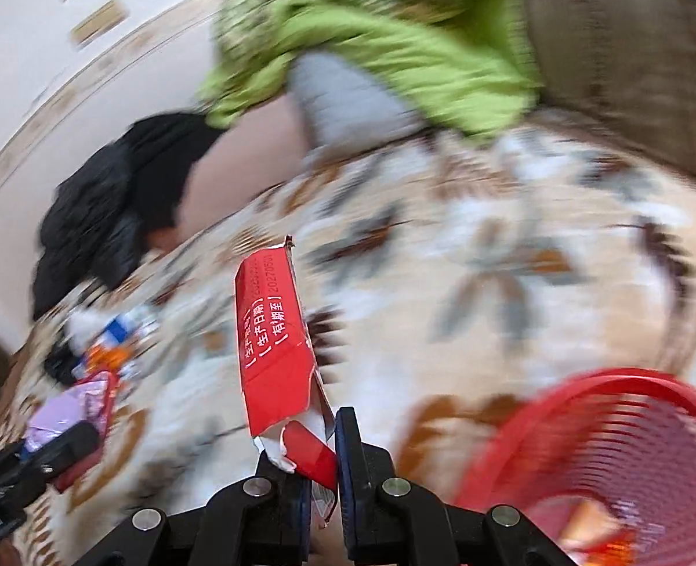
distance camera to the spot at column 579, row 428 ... 0.18 m
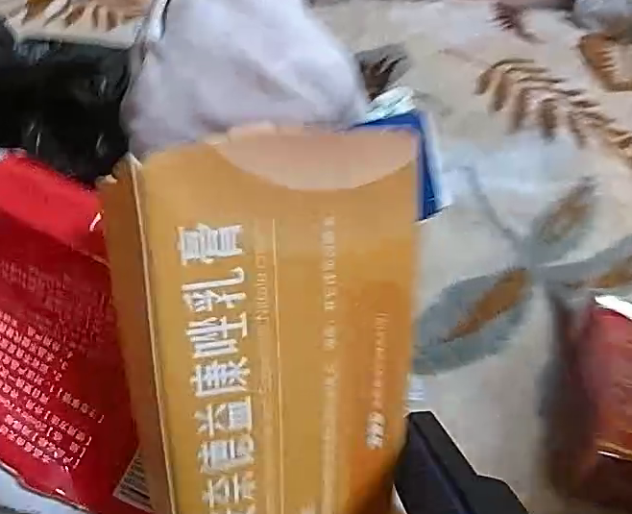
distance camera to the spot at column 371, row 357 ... 0.10 m
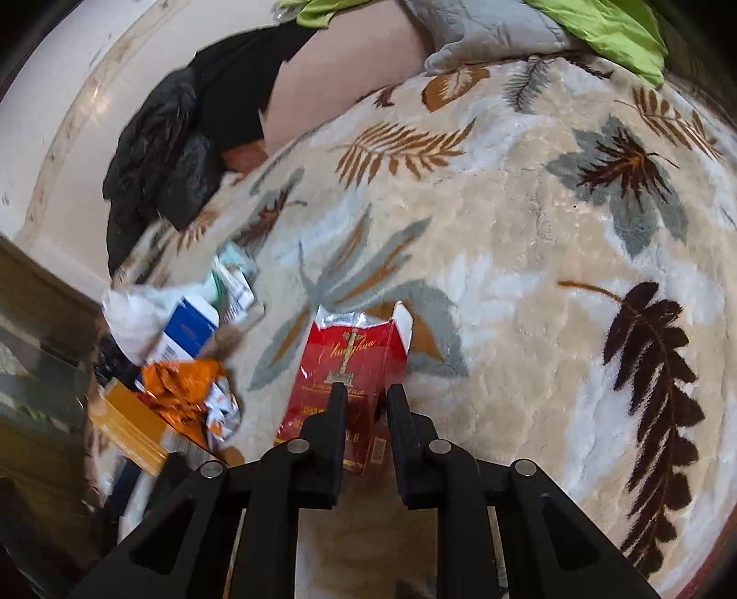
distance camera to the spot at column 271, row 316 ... 0.21 m
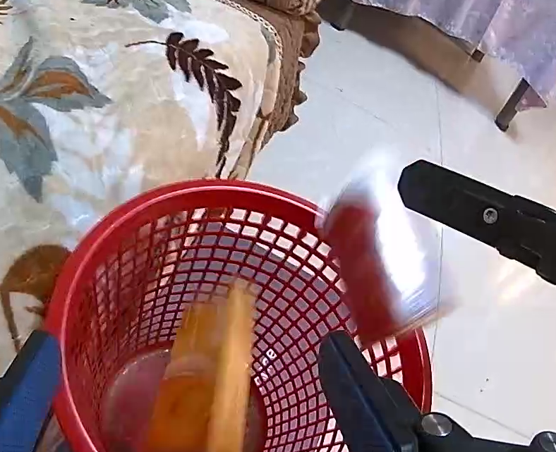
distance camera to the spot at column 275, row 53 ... 0.47 m
